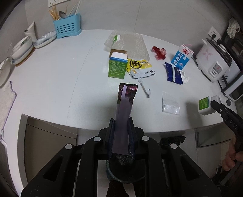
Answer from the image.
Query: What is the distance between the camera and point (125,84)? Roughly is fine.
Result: Approximately 5 in.
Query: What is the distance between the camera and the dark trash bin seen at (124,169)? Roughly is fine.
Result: Approximately 22 in.
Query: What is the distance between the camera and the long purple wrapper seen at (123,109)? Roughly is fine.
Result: Approximately 5 in.
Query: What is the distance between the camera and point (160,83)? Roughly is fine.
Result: Approximately 12 in.
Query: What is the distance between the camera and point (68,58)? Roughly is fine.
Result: Approximately 12 in.
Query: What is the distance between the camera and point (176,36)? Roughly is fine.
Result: Approximately 17 in.
